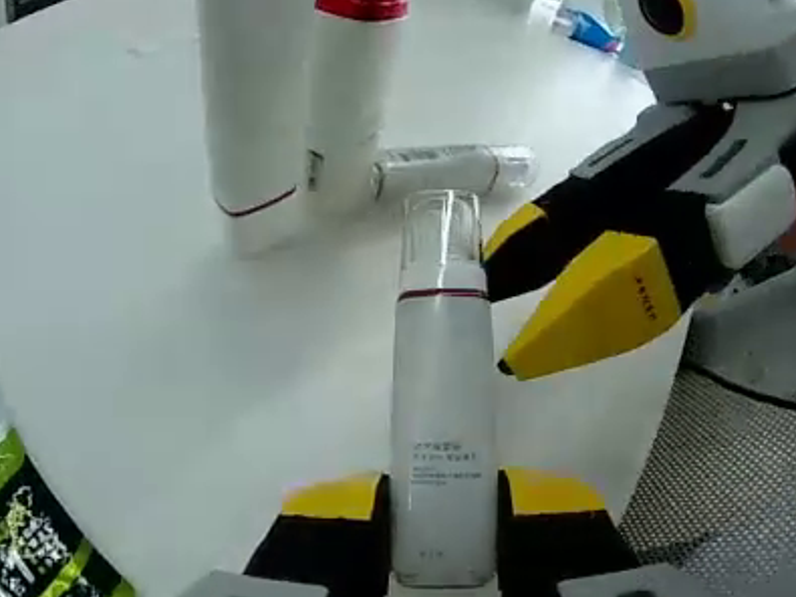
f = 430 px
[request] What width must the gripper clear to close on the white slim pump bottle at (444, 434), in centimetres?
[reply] roughly 2.7 centimetres
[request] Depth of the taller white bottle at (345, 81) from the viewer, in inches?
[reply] roughly 7.0 inches
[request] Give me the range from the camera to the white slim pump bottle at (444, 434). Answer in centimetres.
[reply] roughly 10.1 centimetres
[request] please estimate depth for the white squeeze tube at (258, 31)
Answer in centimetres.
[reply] roughly 12.8 centimetres
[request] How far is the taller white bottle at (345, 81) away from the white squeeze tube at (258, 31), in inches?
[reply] roughly 2.2 inches
